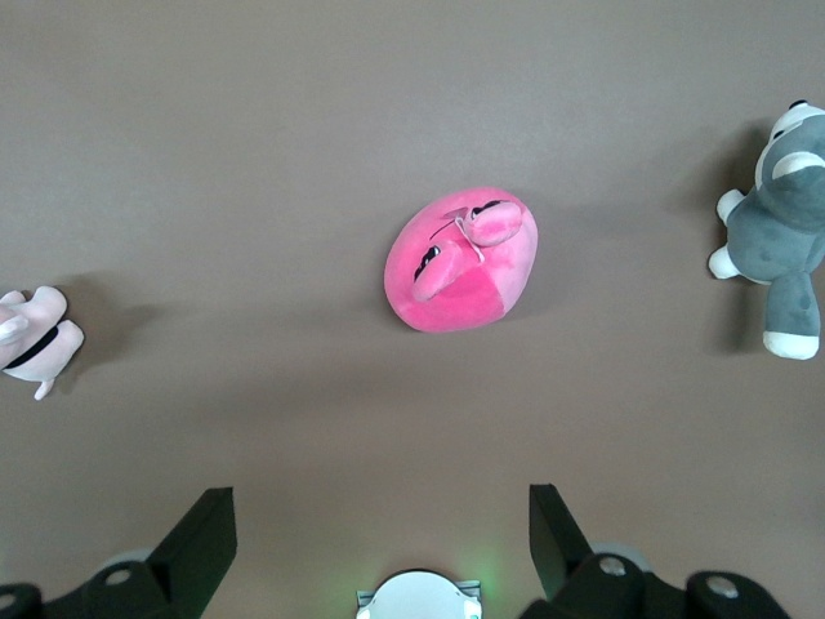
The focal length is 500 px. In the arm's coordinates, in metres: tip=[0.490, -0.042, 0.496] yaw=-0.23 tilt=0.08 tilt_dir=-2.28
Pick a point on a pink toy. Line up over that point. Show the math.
Pink toy: pixel (459, 263)
Going straight down, the gripper lands at: (415, 300)
Offset right in the image: about 0.045 m
Offset up in the image: about 0.043 m
Image right, in the arm's axes = (cos(yaw), sin(yaw)) = (cos(-0.23), sin(-0.23)) = (0.974, -0.228)
Image up, in the arm's axes = (-sin(yaw), cos(yaw)) = (0.228, 0.974)
Move = offset right * image right + offset up * image up = 0.045 * (0.974, -0.228) + 0.043 * (0.228, 0.974) = (0.054, 0.032) m
New position = tip + move = (0.490, -0.042) + (0.054, 0.032) = (0.544, -0.010) m
Distance to move = sqrt(0.054^2 + 0.032^2) = 0.063 m
Lined up to begin with (within 0.02 m)? 0.063 >= 0.02, so no
